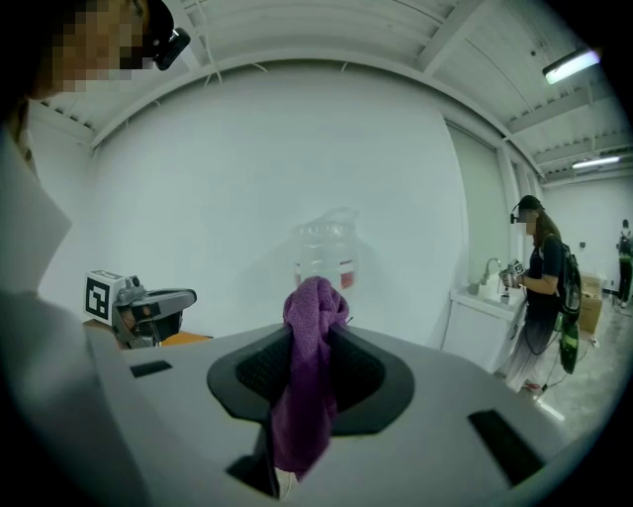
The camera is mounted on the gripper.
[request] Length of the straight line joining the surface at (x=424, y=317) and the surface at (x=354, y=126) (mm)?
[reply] About 1494 mm.
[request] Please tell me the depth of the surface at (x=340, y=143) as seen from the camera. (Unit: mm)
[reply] About 849 mm.
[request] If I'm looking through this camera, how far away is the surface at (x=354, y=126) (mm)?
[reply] About 855 mm.
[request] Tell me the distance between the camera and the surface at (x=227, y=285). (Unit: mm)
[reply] About 815 mm.
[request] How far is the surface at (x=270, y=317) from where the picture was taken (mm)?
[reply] About 838 mm.
